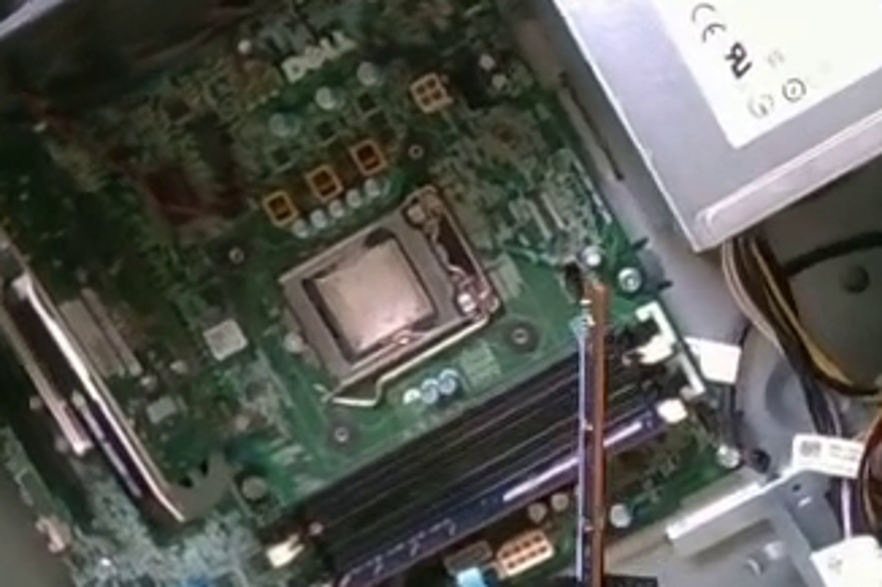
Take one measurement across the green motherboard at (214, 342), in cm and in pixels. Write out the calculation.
Real size ≈ 24.1 cm
Opposite edges: (7, 454), (579, 147)
Size in pixels = sqrt((579 - 7)^2 + (454 - 147)^2) = 649 px
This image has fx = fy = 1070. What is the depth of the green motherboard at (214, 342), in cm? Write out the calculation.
Distance from the camera = focal length * real size / size in pixels = 1070 * 24.1 / 649 = 39.7 cm
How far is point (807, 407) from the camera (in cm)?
37.5
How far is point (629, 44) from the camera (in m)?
0.231
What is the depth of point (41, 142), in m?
0.369
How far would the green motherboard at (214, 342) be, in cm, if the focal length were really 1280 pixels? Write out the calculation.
Distance from the camera = focal length * real size / size in pixels = 1280 * 24.1 / 649 = 47.5 cm
